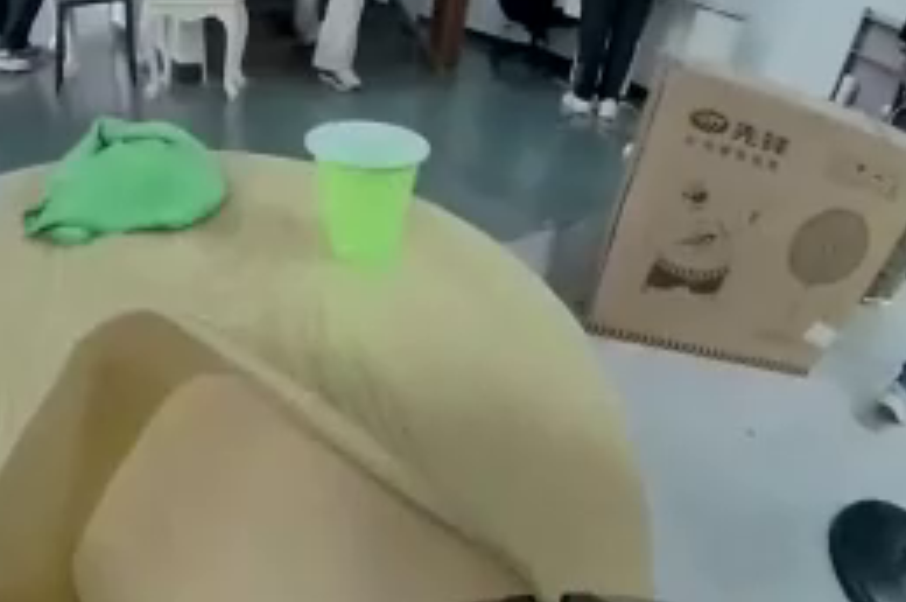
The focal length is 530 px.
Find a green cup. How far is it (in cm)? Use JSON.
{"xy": [365, 190], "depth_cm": 30.6}
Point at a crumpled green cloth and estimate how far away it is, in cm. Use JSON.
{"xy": [127, 180], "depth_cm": 32.2}
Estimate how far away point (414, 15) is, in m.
3.22
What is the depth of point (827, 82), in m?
2.75
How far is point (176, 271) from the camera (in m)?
0.30
